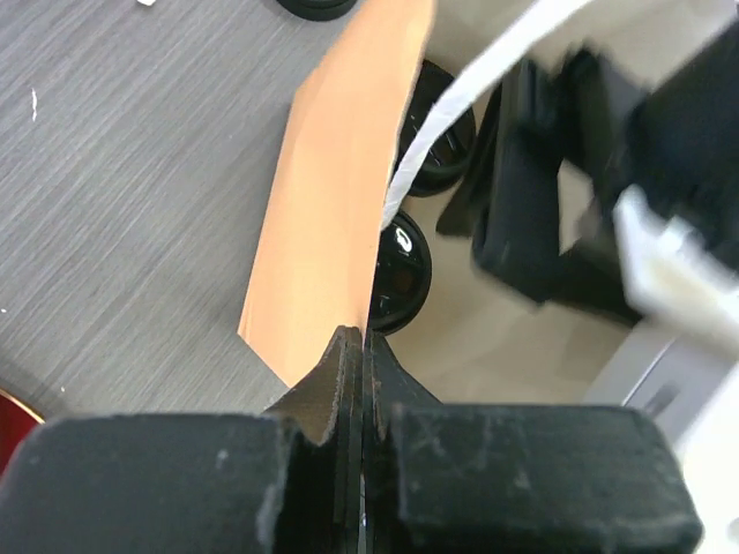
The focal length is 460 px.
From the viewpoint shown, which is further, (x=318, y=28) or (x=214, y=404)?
(x=318, y=28)

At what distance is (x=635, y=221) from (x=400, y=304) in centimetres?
18.8

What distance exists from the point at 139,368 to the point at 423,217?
0.828ft

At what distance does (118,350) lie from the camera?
35.5 cm

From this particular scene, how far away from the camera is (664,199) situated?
0.107m

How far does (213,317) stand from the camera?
1.229ft

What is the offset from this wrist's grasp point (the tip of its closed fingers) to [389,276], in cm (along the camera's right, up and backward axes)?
(1.5, 2.0, -13.4)

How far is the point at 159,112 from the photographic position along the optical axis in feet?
1.213

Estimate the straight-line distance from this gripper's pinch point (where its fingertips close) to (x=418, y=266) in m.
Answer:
0.142

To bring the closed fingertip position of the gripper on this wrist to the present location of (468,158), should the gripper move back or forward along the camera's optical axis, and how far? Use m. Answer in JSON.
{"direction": "forward", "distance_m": 0.144}

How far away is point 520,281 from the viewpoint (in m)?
0.115

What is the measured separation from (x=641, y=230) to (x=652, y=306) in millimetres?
20

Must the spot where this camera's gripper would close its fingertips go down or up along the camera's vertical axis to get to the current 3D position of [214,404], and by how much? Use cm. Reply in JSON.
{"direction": "down", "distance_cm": 8.5}

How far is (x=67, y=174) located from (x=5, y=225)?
58mm

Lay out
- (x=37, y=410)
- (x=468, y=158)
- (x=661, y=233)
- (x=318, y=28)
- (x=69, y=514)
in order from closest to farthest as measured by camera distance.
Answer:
(x=69, y=514)
(x=661, y=233)
(x=468, y=158)
(x=37, y=410)
(x=318, y=28)

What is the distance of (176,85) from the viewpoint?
374 millimetres

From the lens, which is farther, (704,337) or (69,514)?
(704,337)

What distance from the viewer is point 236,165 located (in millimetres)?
384

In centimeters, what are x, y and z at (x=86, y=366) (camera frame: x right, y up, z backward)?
(-22.1, -6.8, -34.9)

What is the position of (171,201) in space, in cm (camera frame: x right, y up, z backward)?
(-16.3, 6.4, -37.0)

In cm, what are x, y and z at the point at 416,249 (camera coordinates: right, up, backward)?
(2.9, 1.9, -28.6)

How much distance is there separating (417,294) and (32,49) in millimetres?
352

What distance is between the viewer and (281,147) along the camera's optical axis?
39.4 cm

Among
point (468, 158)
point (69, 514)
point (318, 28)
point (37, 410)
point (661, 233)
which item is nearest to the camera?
point (69, 514)

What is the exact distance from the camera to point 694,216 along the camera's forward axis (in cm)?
10.9

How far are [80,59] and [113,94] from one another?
0.116 feet
